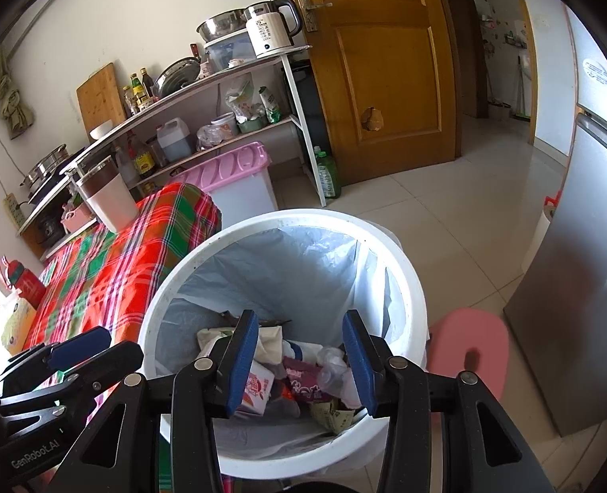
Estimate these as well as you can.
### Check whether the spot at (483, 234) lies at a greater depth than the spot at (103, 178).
yes

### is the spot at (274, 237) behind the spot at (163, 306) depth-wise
yes

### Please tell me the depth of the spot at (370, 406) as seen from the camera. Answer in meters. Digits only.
0.064

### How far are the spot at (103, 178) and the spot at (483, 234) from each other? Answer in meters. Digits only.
1.188

